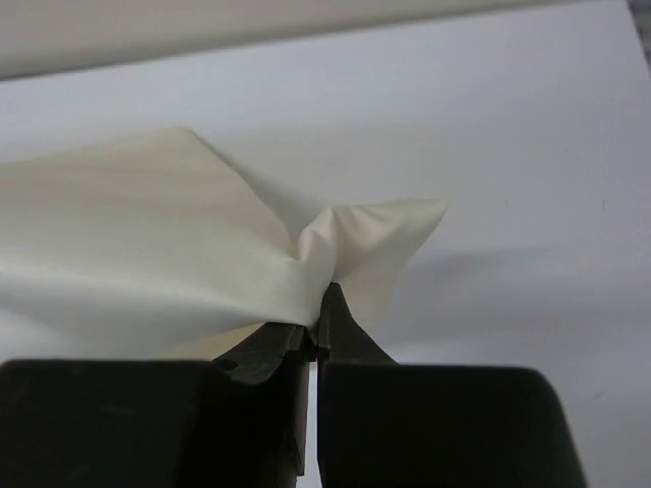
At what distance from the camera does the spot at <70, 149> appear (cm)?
Roughly 41 cm
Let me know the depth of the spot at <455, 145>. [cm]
Roughly 37 cm
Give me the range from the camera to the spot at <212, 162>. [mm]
Roughly 390 mm
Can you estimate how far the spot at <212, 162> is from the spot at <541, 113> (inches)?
Roughly 13 in
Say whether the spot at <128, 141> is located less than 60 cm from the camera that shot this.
Yes
